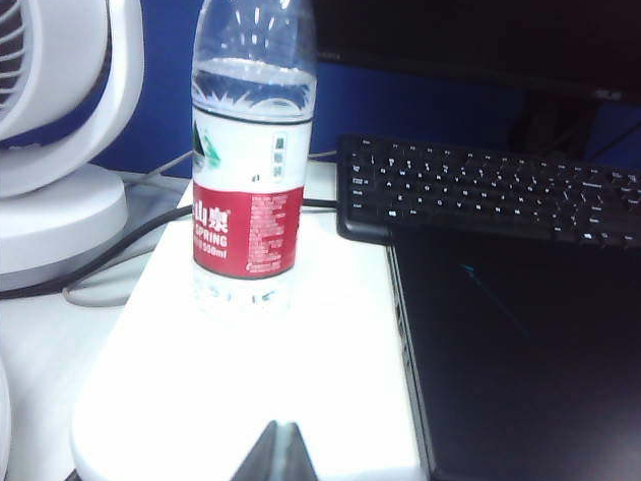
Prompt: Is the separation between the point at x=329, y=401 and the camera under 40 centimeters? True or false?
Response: true

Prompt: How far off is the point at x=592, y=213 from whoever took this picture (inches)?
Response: Depth: 17.4 inches.

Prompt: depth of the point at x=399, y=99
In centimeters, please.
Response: I'd say 55.1 centimeters.

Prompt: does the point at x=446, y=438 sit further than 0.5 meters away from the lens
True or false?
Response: false

